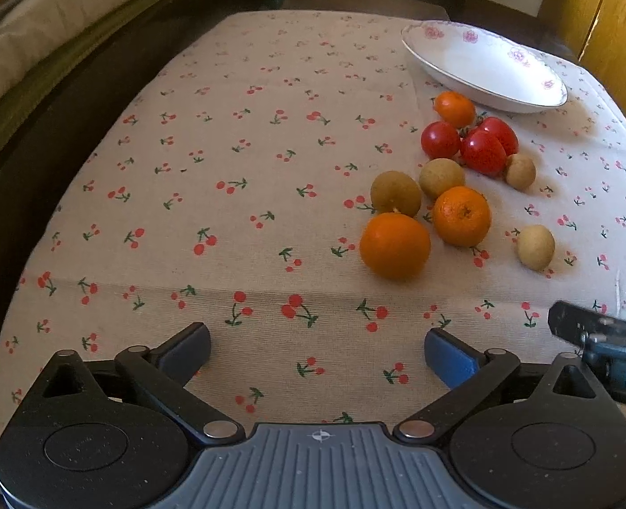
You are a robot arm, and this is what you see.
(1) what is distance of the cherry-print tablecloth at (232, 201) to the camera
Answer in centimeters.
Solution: The camera is 19.5 centimeters from the cherry-print tablecloth at (232, 201).
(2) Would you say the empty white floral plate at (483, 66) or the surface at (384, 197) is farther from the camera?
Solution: The empty white floral plate at (483, 66).
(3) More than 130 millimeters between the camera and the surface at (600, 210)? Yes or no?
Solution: Yes
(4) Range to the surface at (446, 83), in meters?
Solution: Roughly 0.247 meters from the viewpoint.
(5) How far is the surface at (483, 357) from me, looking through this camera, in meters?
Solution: About 0.097 meters.
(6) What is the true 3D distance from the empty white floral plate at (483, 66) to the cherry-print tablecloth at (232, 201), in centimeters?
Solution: It's about 33.3 centimeters.
